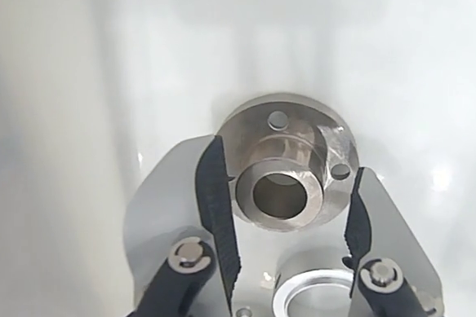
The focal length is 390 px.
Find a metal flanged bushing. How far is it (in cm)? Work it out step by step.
Pixel: (293, 160)
Edge pixels: (278, 96), (305, 227)
Size in pixels = √((305 − 278)² + (227 − 96)²) = 134 px
Physical size ≈ 4.6 cm
Distance = focal length × physical size / size in pixels = 390 × 4.6 / 134 = 13.4 cm
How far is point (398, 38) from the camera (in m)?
0.127
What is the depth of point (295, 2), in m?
0.123
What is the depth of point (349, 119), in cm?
14.3
